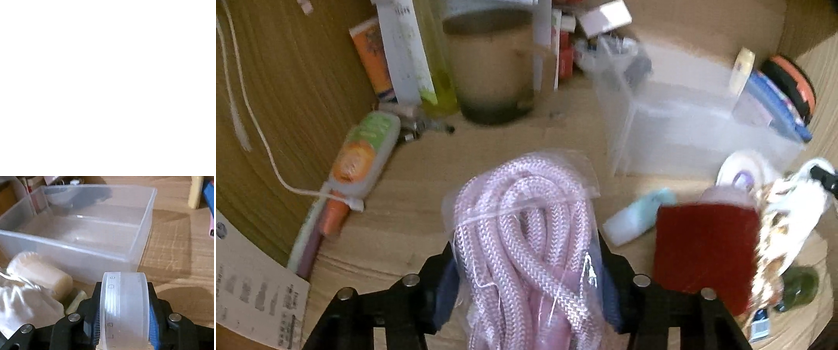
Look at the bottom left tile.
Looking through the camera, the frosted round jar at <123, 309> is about 91 mm away.
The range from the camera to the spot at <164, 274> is 205 mm.
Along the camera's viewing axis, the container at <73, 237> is 288 mm out.
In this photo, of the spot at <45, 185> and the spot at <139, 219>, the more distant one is the spot at <45, 185>.
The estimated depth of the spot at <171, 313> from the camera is 80 mm.
